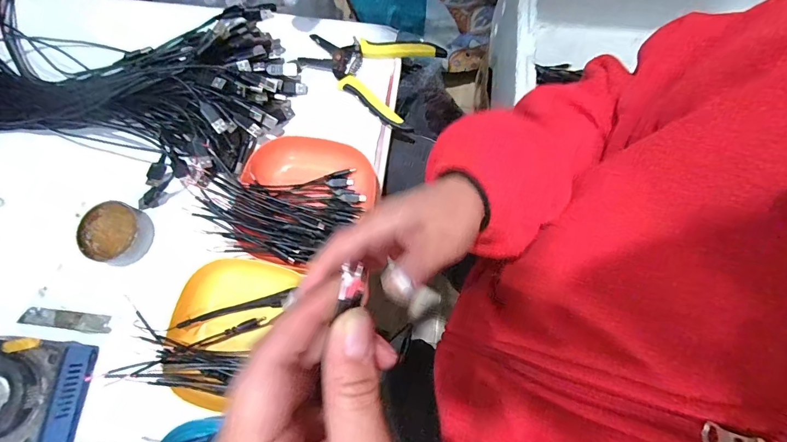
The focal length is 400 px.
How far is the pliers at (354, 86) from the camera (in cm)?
46.6
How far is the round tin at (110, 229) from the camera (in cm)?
42.3
